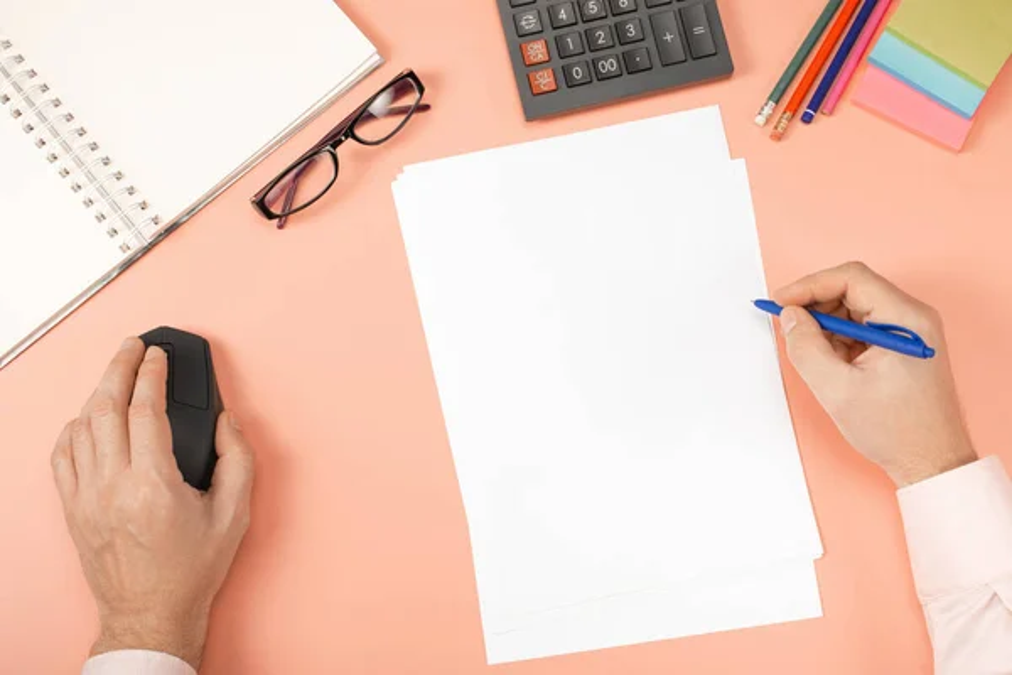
- Calculate the distance from the eyeglasses located at (326,151) to the surface at (911,248).
- about 389 mm
- Please tell me the depth of the blue pen located at (866,331) as seen from the camera.
- about 930 mm
- From where this photo was taken, how far away is the eyeglasses?
- about 994 mm
- Could you estimate how far the black computer mouse is from the camera?
- about 968 mm
